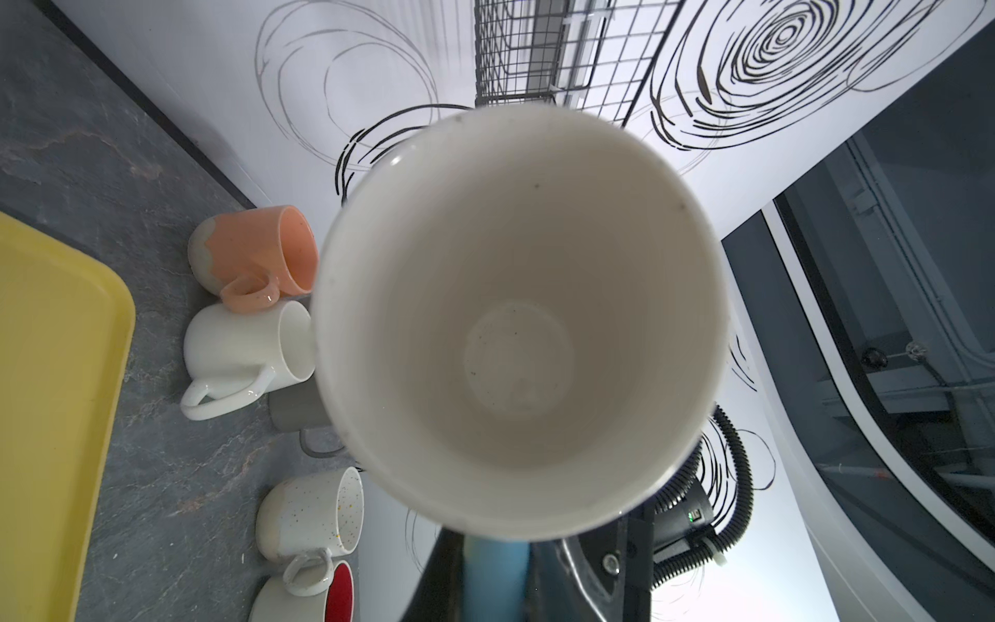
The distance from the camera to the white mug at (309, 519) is 0.38 metres.
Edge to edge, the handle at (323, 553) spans 0.06 metres.
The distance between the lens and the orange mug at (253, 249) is 0.34 metres.
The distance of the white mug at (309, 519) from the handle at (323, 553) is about 0.04 metres.
